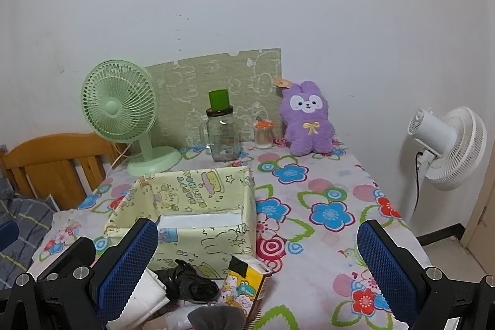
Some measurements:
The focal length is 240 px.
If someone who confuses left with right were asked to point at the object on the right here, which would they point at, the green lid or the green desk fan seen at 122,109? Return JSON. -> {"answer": "the green desk fan"}
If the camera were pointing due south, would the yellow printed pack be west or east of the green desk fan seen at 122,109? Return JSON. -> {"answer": "west"}
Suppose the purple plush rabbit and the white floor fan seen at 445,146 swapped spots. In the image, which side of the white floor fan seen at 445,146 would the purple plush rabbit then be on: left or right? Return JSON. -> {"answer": "right"}
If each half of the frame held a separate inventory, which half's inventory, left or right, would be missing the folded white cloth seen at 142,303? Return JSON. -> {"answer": "right"}
